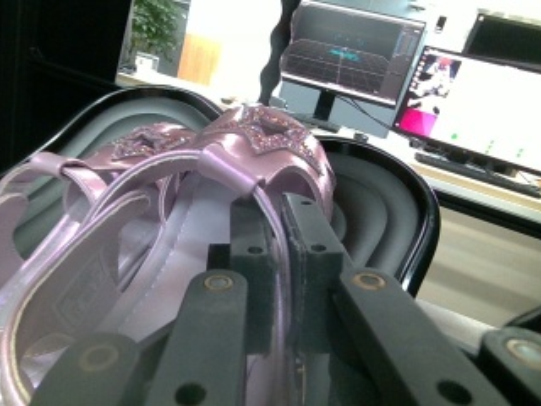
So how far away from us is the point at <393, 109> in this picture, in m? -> 1.613 meters
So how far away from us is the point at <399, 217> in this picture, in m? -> 0.251 meters
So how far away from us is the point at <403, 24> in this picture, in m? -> 1.514 meters
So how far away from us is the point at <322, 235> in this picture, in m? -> 0.086 meters
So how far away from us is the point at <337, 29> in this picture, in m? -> 1.589 meters
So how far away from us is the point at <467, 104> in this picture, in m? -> 1.500 meters
